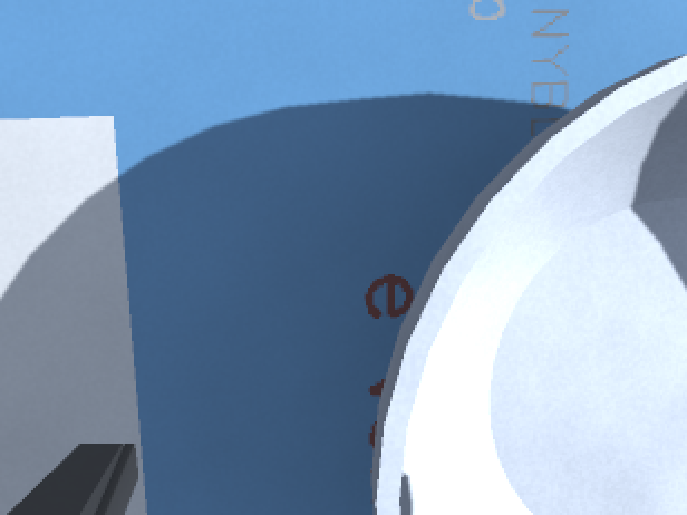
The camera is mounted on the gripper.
The end effector points straight at the spot at pixel (197, 47) after shifting 3.8 cm left and 4.1 cm up.
The spot at pixel (85, 360) sits 6.4 cm from the gripper's fingertips.
Lining my fingers up with the spot at pixel (668, 7) takes a sideways move of 3.4 cm right.
The gripper's remaining advance to be level with the spot at pixel (197, 47) is 4.4 cm.
In the wrist view, the vertical jog that puts the tool tip in line with the spot at pixel (668, 7) is 4.3 cm up.
